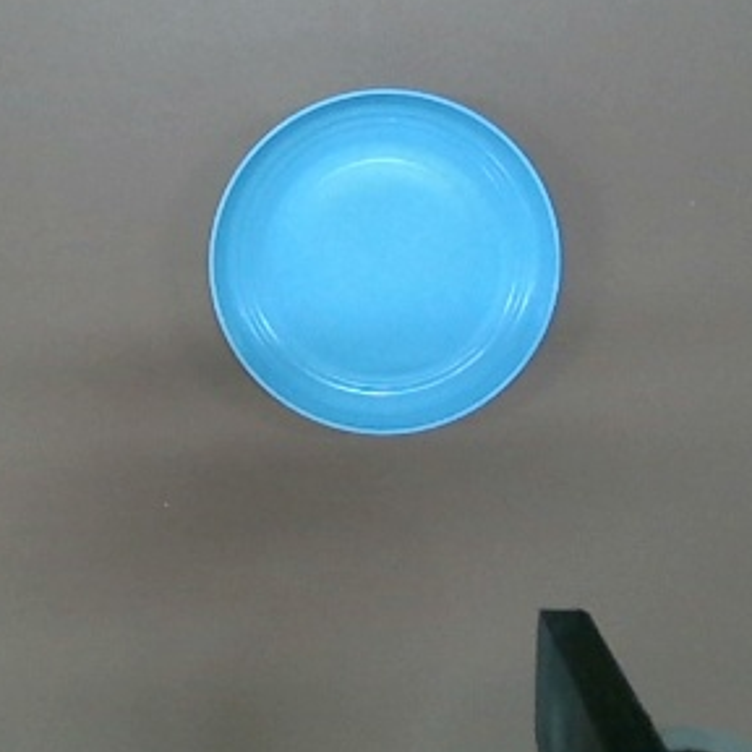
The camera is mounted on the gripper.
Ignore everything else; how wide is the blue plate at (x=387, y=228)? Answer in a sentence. It measures about 7.7 inches.
